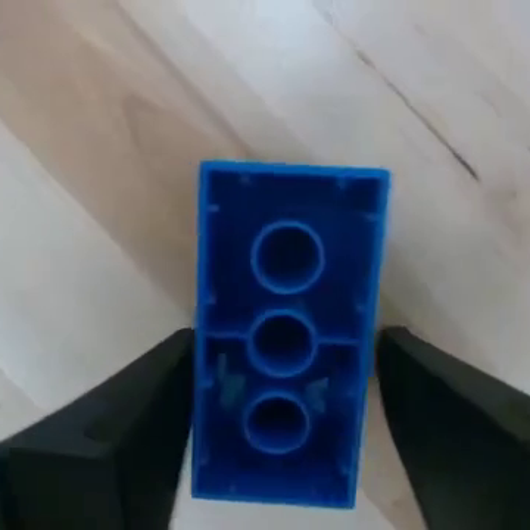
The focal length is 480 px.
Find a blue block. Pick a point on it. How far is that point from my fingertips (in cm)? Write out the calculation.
Where the fingertips would meet: at (291, 349), depth ≈ 10.9 cm
Blue block: at (292, 218), depth ≈ 8.9 cm
Forward = object depth - fingertip depth = 8.9 - 10.9 = -2.0 cm
Right of the fingertips ≈ -0.2 cm
Down from the fingertips ≈ -2.8 cm
Distance = √(forward² + right² + down²) = √((-2.0)² + (-0.2)² + (-2.8)²) = 3.4 cm
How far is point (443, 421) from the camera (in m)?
0.074
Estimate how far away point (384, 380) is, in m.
0.096
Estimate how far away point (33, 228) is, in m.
0.106
